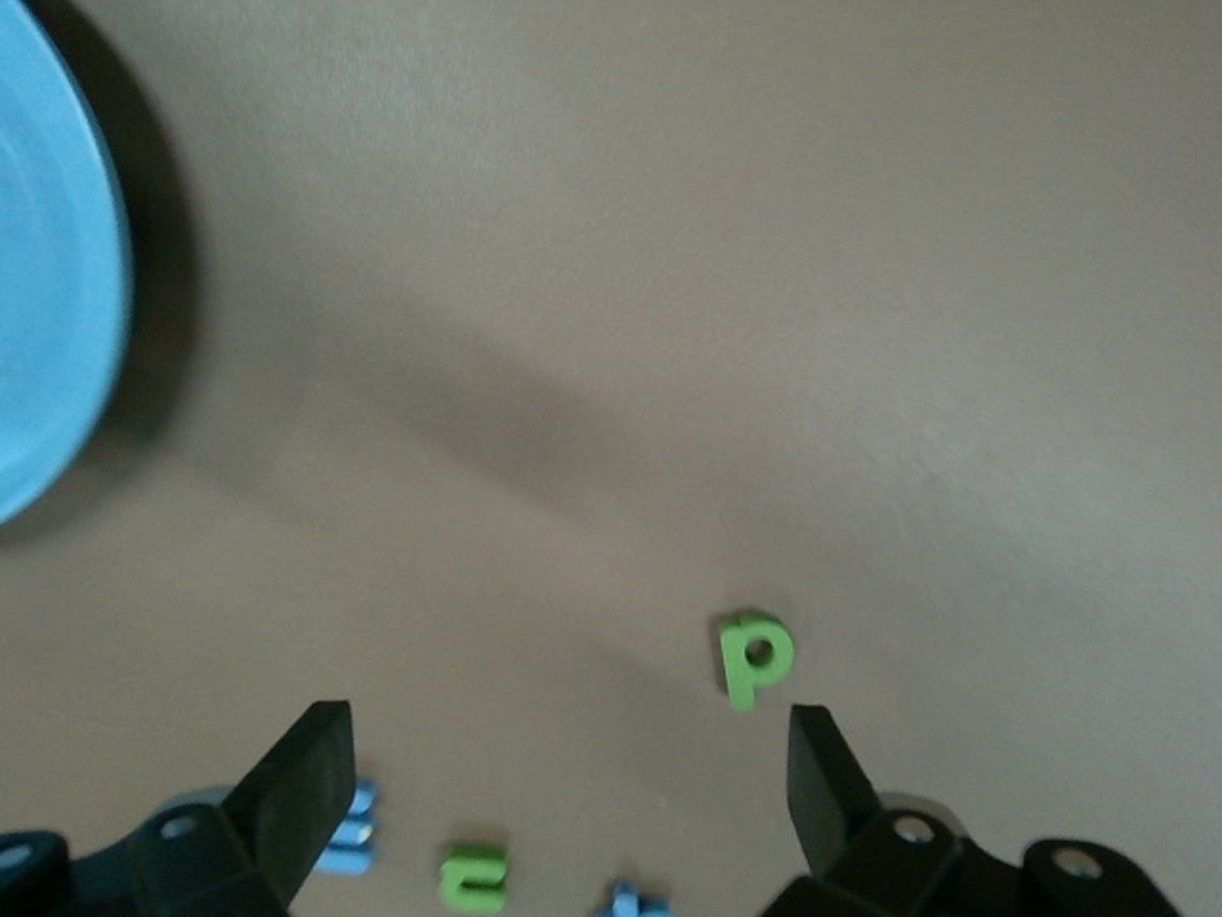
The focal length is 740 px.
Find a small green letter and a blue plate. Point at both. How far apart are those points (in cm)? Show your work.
Small green letter: pixel (757, 644), depth ≈ 26.1 cm
Blue plate: pixel (65, 262), depth ≈ 22.5 cm
Offset across the image ≈ 25.2 cm
Depth offset = 26.1 − 22.5 = 3.6 cm
Straight-line distance = √(offset across the image² + depth offset²) = √(25.2² + 3.6²) = 25.5 cm
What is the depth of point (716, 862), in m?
0.286
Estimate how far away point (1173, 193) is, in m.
0.226
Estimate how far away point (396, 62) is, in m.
0.217
